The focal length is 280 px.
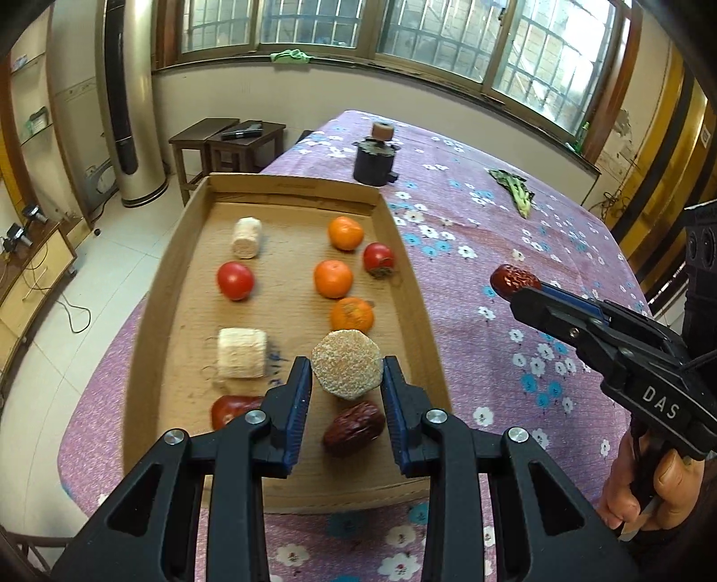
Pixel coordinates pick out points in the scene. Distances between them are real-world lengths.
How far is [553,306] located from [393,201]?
0.969ft

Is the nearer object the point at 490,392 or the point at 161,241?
the point at 490,392

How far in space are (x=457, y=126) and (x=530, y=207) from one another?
2.922 feet

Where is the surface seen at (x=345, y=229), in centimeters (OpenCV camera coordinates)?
(0.0, -6.1, 26.0)

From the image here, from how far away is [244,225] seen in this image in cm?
23.2

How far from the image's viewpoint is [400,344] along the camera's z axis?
0.22 metres

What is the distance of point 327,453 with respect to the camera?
0.522 ft

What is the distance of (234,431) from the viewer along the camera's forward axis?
0.07 m

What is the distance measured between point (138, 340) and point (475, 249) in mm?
373

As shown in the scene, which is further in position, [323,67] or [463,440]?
[323,67]

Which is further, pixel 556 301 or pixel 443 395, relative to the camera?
pixel 443 395

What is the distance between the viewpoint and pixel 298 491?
0.14 metres

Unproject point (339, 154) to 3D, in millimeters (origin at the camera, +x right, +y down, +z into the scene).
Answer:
(-10, -234, 426)

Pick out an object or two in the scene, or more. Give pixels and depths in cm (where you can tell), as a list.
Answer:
- pale grainy corn chunk (347, 370): 11.3 cm
- red fruit (233, 410)
- dark date (354, 428): 15.4 cm
- cardboard tray (291, 184): 28.8 cm

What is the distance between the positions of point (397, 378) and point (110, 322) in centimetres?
136.1

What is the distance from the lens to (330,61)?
97.6 cm

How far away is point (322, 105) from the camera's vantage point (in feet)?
3.83

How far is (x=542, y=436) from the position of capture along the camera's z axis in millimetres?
184
